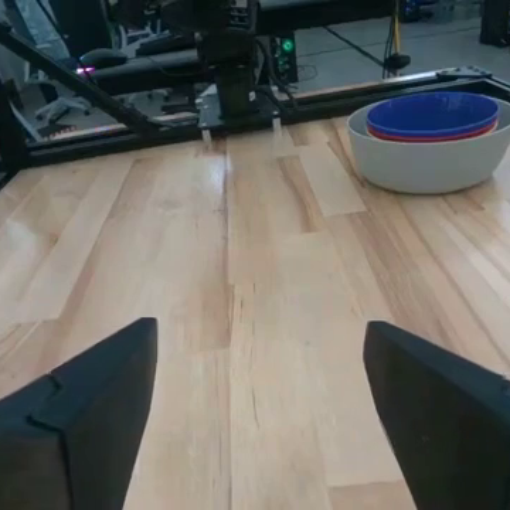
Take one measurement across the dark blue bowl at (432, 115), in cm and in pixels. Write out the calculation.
Real size ≈ 12.2 cm
Edge pixels: (369, 114), (497, 114)
Apparent size = 497 − 369 = 128 px
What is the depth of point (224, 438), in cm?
25.2
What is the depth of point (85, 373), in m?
0.075
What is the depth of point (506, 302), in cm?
30.7
